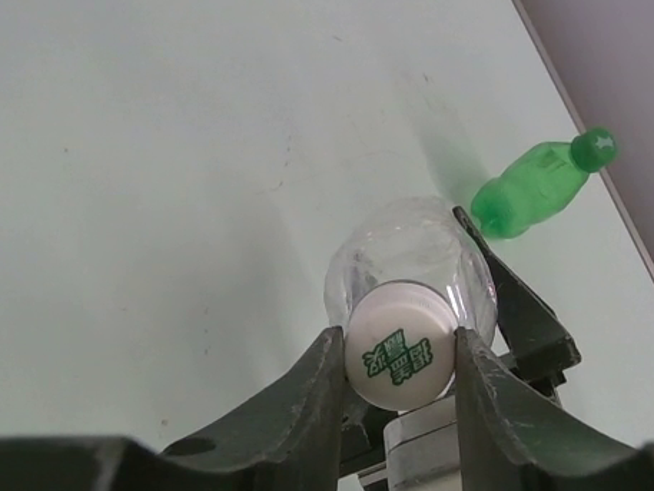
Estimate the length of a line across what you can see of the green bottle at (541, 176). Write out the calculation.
True size ≈ 5.7 cm
Edge pixels: (524, 154), (564, 206)
Apparent size = √((564 − 524)² + (206 − 154)²) = 66 px
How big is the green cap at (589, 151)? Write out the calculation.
True size ≈ 3.5 cm
Edge pixels: (573, 162), (613, 137)
Apparent size = √((613 − 573)² + (162 − 137)²) = 47 px
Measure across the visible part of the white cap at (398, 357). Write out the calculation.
True size ≈ 3.5 cm
Edge pixels: (394, 410), (406, 283)
Apparent size = √((406 − 394)² + (410 − 283)²) = 128 px
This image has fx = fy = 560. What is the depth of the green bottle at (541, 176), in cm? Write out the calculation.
Distance = focal length × true size / apparent size = 560 × 5.7 / 66 = 48.4 cm
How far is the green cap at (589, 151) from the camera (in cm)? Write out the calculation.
Distance = focal length × true size / apparent size = 560 × 3.5 / 47 = 41.7 cm
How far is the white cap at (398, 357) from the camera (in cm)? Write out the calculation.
Distance = focal length × true size / apparent size = 560 × 3.5 / 128 = 15.3 cm
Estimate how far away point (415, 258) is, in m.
0.190
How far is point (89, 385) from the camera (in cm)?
38.3
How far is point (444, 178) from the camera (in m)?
0.558
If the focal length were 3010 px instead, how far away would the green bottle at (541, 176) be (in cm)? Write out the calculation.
Distance = focal length × true size / apparent size = 3010 × 5.7 / 66 = 260.0 cm
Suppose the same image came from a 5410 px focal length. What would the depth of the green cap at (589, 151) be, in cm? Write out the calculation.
Distance = focal length × true size / apparent size = 5410 × 3.5 / 47 = 402.9 cm
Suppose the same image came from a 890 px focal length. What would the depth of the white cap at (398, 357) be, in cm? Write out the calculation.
Distance = focal length × true size / apparent size = 890 × 3.5 / 128 = 24.3 cm
